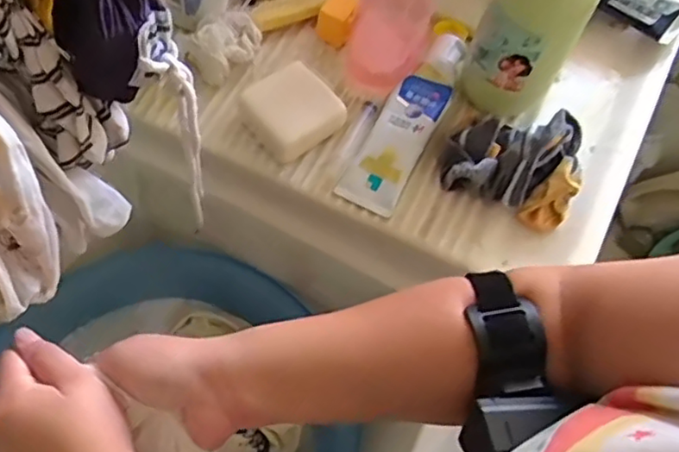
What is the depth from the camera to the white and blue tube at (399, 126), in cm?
49.2
